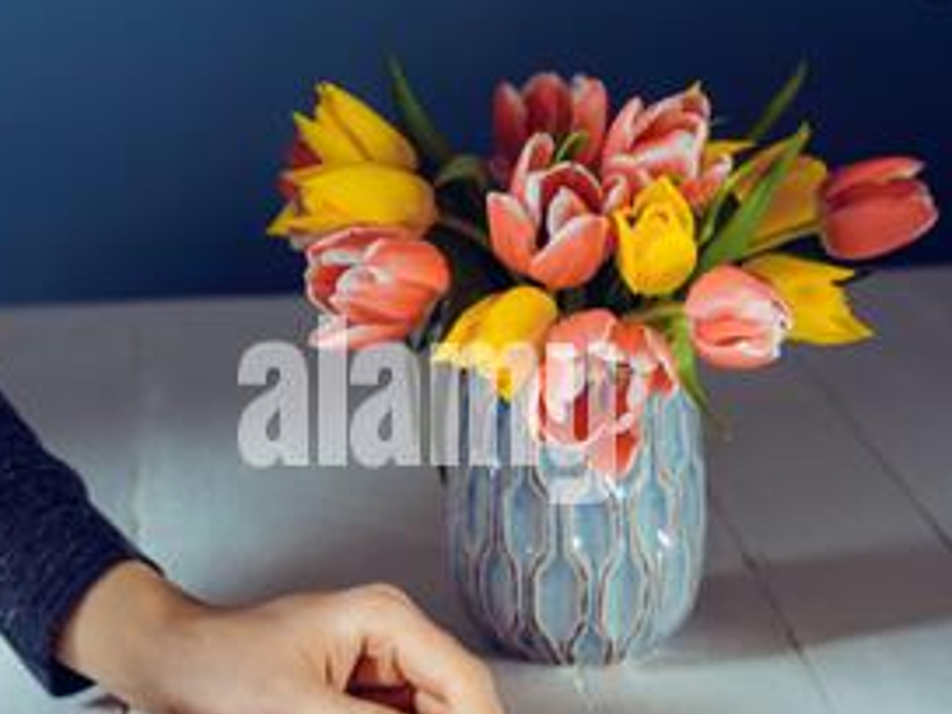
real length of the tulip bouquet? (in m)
0.30 meters
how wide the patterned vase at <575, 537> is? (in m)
0.13 meters
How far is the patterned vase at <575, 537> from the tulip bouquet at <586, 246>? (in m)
0.16 meters
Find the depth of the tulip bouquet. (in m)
1.83 meters
